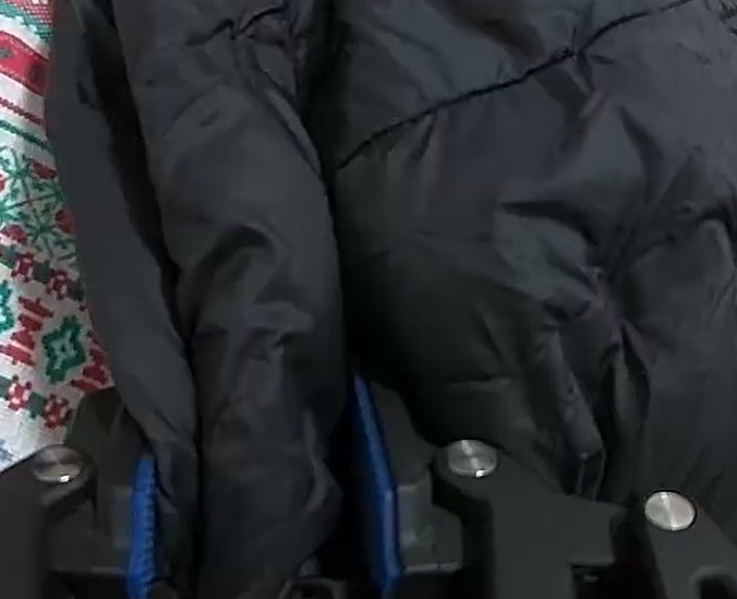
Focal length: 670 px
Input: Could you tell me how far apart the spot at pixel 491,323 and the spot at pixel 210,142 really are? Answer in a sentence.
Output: As the crow flies, the spot at pixel 491,323 to the spot at pixel 210,142 is 0.052 meters.
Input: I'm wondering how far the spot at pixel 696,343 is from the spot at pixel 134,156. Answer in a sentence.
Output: The distance of the spot at pixel 134,156 from the spot at pixel 696,343 is about 0.102 meters.
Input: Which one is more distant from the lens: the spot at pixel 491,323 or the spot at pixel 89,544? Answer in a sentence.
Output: Of the spot at pixel 491,323 and the spot at pixel 89,544, the one sitting further away is the spot at pixel 491,323.
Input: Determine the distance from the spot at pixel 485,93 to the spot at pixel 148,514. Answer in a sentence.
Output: The segment joining the spot at pixel 485,93 and the spot at pixel 148,514 has a length of 0.084 meters.
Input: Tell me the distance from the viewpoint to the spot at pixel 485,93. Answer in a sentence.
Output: The depth of the spot at pixel 485,93 is 0.109 meters.
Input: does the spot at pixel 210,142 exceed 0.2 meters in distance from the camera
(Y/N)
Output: N.
